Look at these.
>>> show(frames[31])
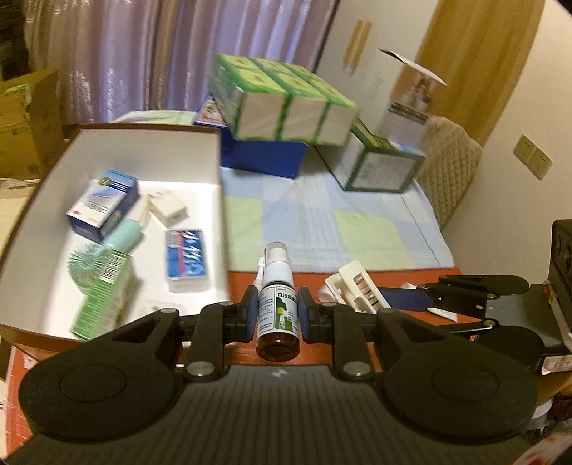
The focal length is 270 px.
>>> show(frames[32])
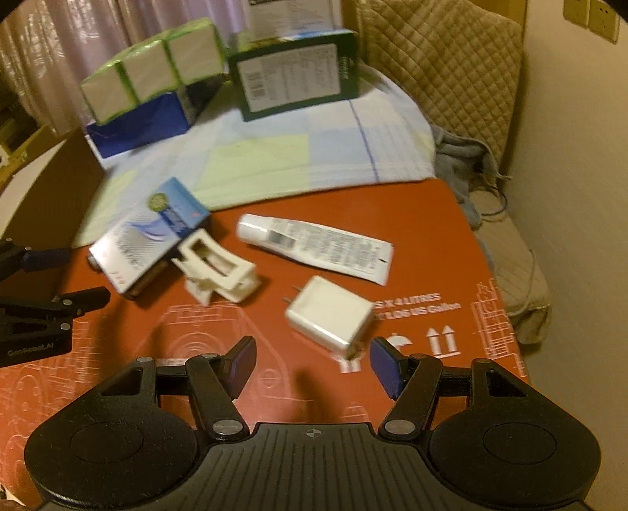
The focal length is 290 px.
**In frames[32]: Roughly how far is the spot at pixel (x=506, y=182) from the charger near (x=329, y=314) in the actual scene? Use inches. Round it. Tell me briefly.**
Roughly 33 in.

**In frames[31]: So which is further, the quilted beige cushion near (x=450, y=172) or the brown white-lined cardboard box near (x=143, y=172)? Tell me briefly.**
I think the quilted beige cushion.

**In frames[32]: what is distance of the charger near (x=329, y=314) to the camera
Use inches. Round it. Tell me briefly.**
Maybe 8 in.

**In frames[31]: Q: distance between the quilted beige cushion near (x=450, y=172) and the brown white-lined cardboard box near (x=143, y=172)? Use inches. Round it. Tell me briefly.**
They're about 38 in apart.

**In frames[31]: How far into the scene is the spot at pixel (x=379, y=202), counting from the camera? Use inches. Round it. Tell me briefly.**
Roughly 23 in from the viewpoint.

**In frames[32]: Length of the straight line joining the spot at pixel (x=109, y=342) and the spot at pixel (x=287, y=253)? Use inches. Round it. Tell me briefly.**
8 in

